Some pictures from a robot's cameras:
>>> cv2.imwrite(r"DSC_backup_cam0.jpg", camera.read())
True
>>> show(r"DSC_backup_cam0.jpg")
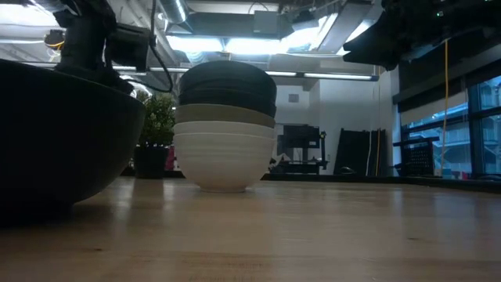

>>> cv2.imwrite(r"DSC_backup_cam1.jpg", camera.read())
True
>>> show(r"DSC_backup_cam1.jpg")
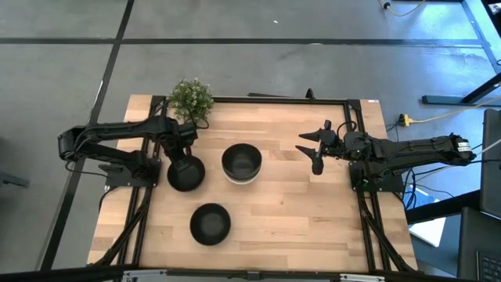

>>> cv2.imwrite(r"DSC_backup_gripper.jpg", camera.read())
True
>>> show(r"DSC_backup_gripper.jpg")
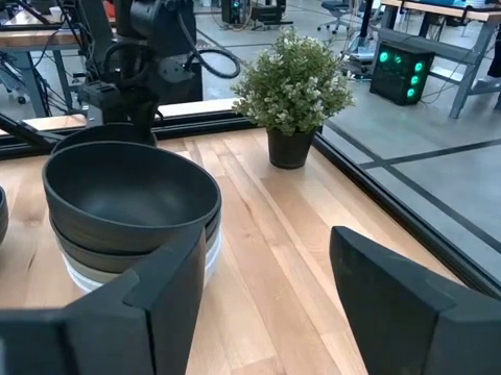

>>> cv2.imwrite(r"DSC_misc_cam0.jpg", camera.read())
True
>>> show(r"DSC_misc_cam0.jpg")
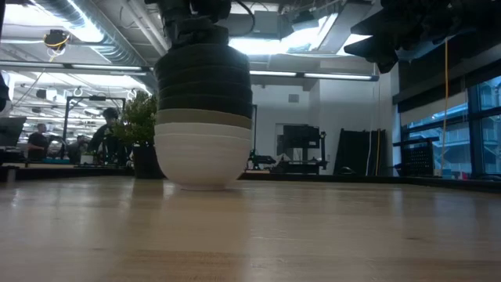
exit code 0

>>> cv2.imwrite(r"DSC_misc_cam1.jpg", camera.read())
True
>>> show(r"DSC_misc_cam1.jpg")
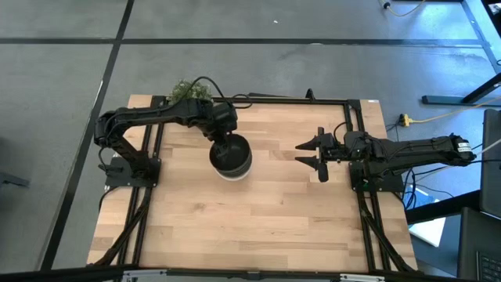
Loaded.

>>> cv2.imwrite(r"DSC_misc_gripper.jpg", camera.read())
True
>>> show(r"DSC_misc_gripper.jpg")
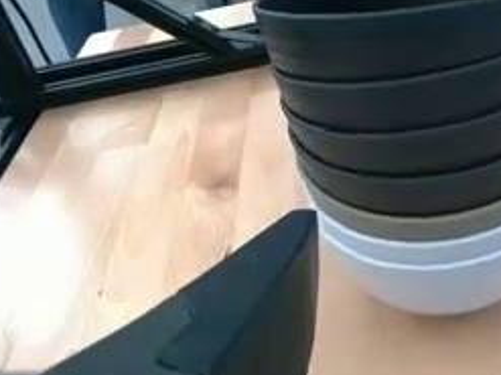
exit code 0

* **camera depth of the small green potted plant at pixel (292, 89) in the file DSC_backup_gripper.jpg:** 0.49 metres
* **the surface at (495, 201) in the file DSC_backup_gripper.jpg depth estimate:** 2.17 metres
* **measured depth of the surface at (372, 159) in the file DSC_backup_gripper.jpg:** 2.56 metres
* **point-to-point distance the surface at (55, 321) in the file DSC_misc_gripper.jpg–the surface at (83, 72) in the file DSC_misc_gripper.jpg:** 0.37 metres
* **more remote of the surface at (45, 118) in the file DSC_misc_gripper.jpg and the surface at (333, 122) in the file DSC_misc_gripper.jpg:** the surface at (45, 118) in the file DSC_misc_gripper.jpg
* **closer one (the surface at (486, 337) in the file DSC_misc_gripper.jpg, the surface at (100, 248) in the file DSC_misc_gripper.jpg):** the surface at (486, 337) in the file DSC_misc_gripper.jpg
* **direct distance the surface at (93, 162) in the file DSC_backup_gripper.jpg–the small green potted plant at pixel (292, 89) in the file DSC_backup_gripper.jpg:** 0.30 metres
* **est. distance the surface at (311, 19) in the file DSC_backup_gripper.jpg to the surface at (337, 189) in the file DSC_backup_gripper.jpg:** 5.84 metres
